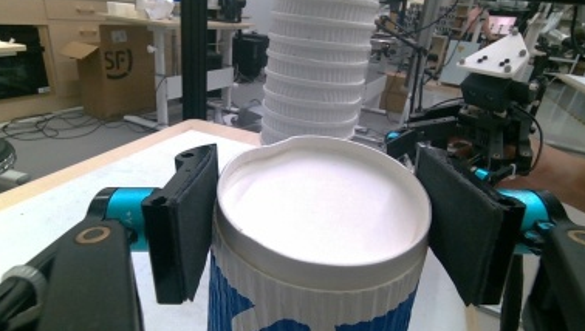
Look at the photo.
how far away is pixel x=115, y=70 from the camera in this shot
About 2.325 metres

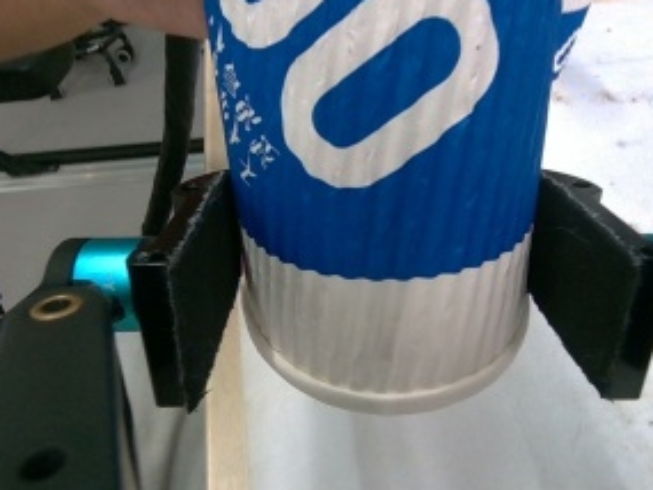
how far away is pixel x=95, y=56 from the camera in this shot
About 2.161 metres

